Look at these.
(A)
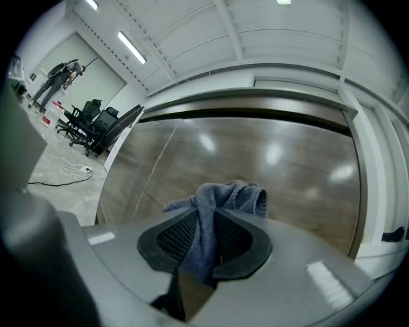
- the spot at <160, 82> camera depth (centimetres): 237.8
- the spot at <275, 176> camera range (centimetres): 10.1
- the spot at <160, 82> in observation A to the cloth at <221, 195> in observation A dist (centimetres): 376.5
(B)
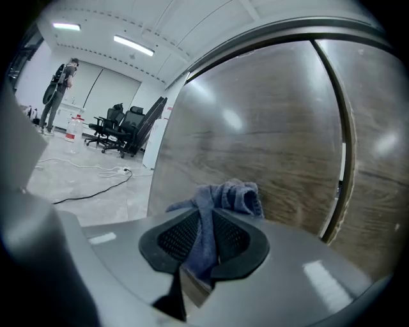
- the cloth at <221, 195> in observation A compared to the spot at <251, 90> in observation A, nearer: cloth at <221, 195> in observation A
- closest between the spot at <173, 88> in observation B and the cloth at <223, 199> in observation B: cloth at <223, 199> in observation B
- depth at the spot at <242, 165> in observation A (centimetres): 12.4
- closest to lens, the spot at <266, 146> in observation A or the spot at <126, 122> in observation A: spot at <266, 146> in observation A
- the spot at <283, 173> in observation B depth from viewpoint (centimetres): 7.1
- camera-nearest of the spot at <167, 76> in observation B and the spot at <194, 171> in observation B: spot at <194, 171> in observation B
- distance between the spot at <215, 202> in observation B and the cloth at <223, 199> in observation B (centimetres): 1.1
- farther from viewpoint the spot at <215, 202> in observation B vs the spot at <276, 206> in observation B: spot at <215, 202> in observation B
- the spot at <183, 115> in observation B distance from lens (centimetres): 22.1
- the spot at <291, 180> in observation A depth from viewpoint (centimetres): 9.1
